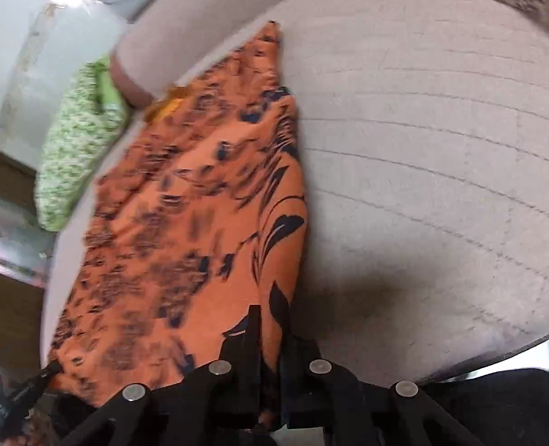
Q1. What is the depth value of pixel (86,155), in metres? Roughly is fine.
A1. Its depth is about 0.65 metres.

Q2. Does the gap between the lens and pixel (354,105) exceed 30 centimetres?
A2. No

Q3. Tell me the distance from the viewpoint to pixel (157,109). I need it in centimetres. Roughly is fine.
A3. 48 centimetres.

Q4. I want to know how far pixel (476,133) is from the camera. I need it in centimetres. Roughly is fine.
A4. It's about 14 centimetres away.

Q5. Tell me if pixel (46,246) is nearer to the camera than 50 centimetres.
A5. No

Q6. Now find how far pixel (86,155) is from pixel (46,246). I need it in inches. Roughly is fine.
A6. I'd say 31 inches.

